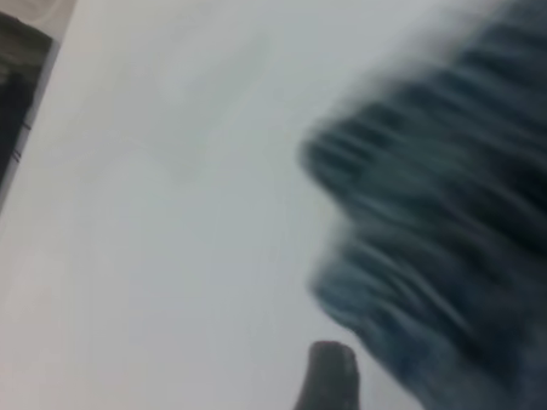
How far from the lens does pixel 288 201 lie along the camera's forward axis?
1.068 feet

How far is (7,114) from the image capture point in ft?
4.733

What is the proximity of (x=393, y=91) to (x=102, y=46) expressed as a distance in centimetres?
29.3

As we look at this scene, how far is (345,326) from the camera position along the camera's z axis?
0.278 m

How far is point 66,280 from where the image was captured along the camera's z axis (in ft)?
1.547

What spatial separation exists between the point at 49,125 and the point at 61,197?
2.93 inches

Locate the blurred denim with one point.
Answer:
(526, 200)

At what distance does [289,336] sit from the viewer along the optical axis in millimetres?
306

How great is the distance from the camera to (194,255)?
1.219 feet

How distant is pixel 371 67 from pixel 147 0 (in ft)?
0.753

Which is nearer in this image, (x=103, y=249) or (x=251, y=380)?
(x=251, y=380)

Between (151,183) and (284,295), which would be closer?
(284,295)

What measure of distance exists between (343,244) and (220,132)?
0.124 metres

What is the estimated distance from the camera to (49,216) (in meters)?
0.514

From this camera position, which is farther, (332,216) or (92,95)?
(92,95)

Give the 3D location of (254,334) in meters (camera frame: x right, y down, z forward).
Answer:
(-0.009, 0.057, 0.324)

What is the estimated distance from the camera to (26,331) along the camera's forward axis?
1.630 feet

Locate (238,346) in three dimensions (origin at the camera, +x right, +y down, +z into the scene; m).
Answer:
(-0.016, 0.063, 0.330)
